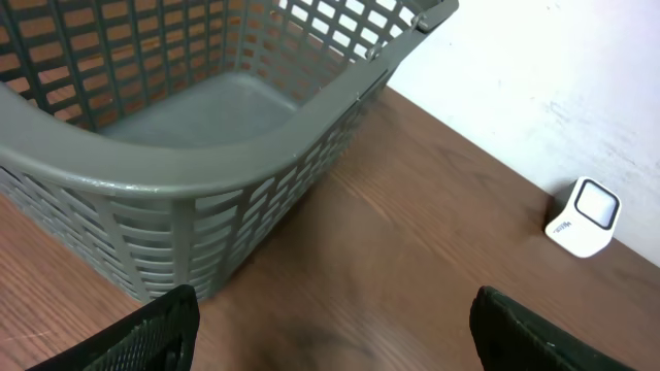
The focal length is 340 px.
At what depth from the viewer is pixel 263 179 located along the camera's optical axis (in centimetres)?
11.7

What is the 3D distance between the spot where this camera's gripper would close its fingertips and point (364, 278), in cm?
34.5

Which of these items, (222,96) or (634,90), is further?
(634,90)

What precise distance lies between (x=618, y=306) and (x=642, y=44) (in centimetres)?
42.2

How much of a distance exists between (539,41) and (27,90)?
0.721 meters

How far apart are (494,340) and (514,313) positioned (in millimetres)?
12

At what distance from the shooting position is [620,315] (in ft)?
1.758

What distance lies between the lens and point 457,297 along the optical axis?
17.93 inches

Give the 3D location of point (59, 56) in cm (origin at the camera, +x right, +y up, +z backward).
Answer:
(-25.1, 11.9, -30.4)

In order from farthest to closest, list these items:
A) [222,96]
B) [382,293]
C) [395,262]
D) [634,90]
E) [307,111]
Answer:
1. [634,90]
2. [222,96]
3. [395,262]
4. [382,293]
5. [307,111]

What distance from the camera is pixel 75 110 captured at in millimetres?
351

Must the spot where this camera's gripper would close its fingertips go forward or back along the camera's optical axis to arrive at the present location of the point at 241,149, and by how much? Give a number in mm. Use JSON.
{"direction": "forward", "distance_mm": 22}

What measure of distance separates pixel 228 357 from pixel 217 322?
36mm

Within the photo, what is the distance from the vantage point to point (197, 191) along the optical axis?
10.2 cm

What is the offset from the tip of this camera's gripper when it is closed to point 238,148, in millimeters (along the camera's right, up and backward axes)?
(-32, 47, -21)

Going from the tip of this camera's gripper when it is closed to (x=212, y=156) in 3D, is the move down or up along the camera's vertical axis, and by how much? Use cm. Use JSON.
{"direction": "up", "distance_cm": 4.4}

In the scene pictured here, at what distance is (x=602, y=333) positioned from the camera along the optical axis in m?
0.499

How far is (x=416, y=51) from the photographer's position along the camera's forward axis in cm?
69.5

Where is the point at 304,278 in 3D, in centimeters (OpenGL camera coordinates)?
(-3.3, -11.1, -40.0)

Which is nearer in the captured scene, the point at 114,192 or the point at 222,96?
the point at 114,192

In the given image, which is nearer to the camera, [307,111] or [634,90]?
[307,111]

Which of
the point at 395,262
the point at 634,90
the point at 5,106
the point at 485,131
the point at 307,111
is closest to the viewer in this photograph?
the point at 5,106

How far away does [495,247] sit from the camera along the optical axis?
1.771ft

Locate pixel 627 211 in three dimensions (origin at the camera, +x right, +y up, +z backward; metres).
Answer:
(0.582, -0.051, -0.653)

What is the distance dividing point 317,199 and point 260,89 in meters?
0.204

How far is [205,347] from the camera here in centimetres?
32.2

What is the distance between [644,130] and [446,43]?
0.376 meters
